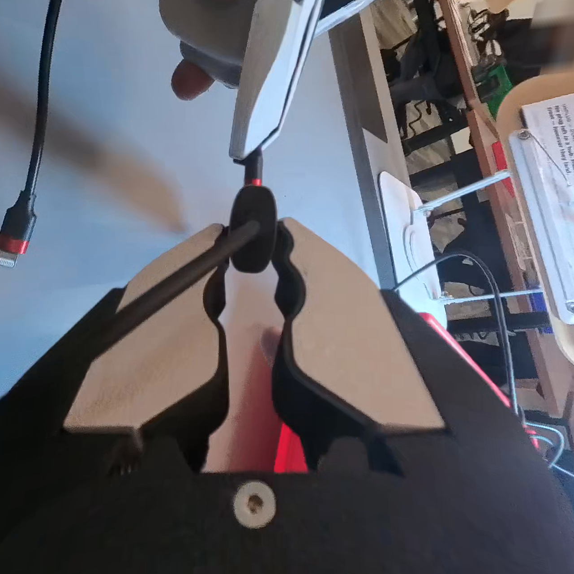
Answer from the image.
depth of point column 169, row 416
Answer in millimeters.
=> 66 millimeters
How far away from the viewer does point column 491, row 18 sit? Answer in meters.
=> 1.913 meters
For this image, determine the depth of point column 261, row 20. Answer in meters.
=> 0.113 meters
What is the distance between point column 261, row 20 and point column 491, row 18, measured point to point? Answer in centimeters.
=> 251.1 centimeters
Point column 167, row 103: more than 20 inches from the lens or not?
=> No
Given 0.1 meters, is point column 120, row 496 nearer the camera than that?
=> Yes
